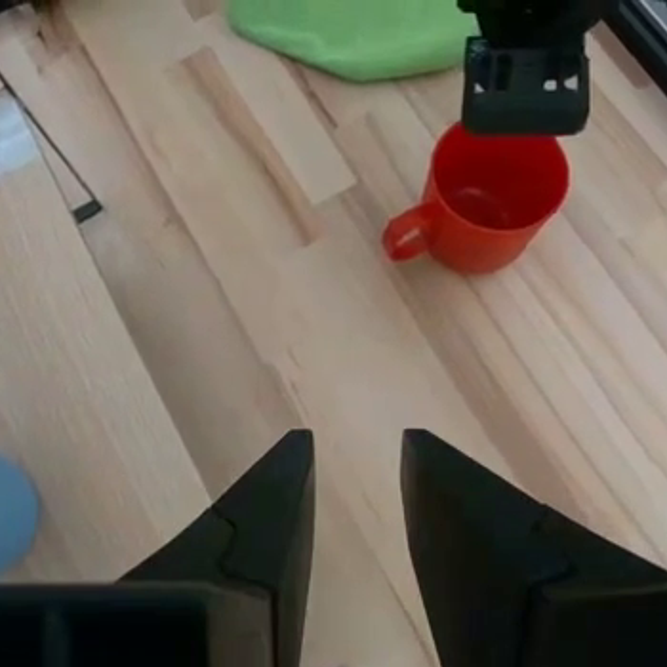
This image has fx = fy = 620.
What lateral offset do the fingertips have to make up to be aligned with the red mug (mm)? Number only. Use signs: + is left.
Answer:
-130
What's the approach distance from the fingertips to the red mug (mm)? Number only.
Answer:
382
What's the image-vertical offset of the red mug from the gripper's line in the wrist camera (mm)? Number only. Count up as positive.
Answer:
14
